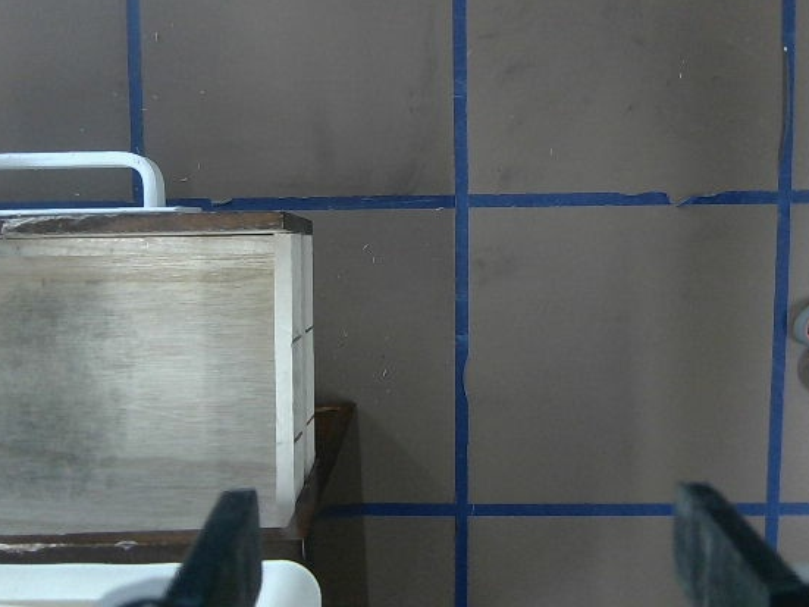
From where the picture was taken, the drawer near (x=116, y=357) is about 40.0 centimetres away.
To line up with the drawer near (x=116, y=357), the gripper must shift left.
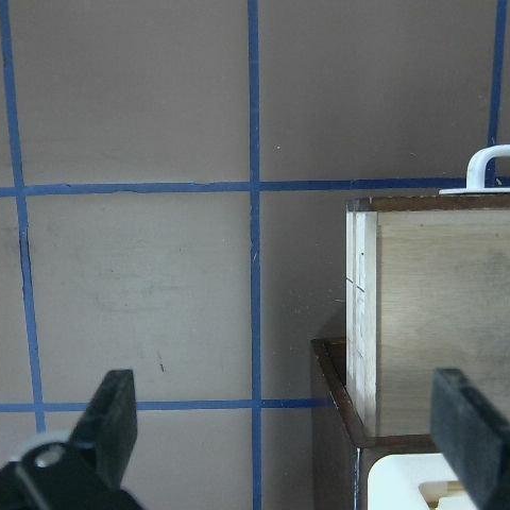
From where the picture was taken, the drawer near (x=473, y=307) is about 39.4 centimetres away.
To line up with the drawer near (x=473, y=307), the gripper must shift right.
